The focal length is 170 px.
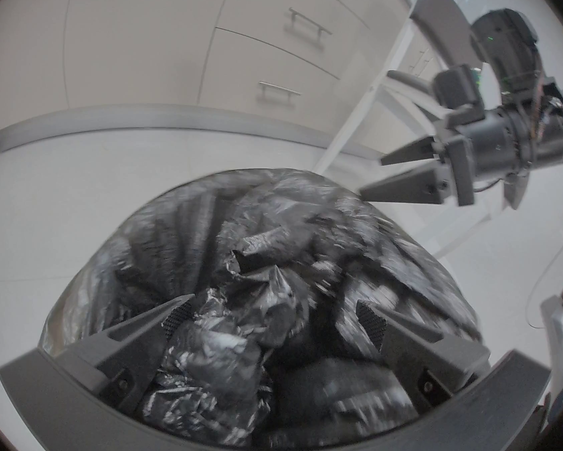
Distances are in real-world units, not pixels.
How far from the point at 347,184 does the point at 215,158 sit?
1.858 feet

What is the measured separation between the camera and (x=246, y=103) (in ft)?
1.51

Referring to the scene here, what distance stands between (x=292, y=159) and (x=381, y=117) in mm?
585

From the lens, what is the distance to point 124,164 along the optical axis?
319 millimetres

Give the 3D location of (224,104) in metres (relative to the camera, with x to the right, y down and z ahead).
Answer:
(-0.171, -0.364, 0.435)

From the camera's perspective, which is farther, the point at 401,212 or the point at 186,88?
the point at 401,212

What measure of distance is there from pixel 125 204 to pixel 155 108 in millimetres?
316

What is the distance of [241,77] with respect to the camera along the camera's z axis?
38.1 centimetres

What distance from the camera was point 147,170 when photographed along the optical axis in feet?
1.12

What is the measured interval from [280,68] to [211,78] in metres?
0.21

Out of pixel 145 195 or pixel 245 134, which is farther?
pixel 245 134

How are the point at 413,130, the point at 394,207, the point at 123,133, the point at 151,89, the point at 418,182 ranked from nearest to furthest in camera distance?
the point at 418,182 < the point at 151,89 < the point at 123,133 < the point at 413,130 < the point at 394,207

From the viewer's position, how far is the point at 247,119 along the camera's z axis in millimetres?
550

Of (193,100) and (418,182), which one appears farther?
(193,100)

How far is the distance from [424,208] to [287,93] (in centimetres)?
111.1

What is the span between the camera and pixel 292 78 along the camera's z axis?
0.44 metres

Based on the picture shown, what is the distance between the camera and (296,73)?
425 mm

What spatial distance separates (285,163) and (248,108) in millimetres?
233

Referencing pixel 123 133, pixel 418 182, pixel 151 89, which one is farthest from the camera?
pixel 123 133

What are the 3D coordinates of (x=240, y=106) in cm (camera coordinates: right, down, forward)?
(-12.6, -37.2, 46.3)

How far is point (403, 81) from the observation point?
25.3 centimetres

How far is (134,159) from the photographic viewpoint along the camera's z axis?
1.118 ft

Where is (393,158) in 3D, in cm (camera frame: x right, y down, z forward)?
(15.1, -8.7, 19.7)
